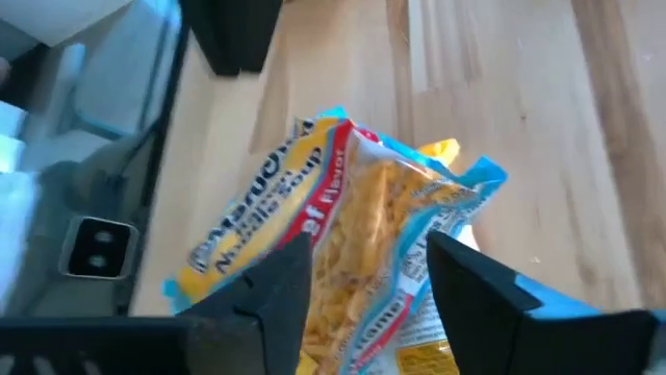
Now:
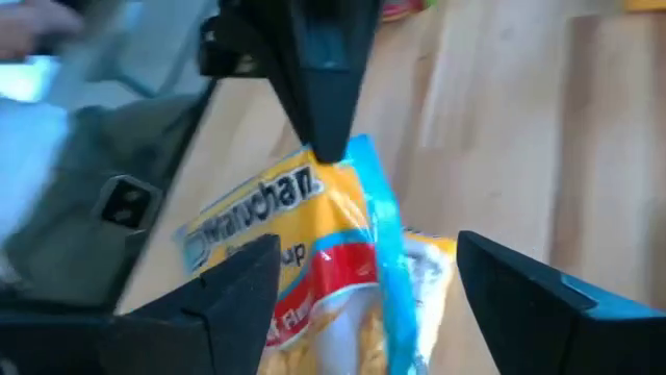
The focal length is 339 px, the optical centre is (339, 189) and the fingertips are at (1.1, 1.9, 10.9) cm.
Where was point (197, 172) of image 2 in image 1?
[173, 196]
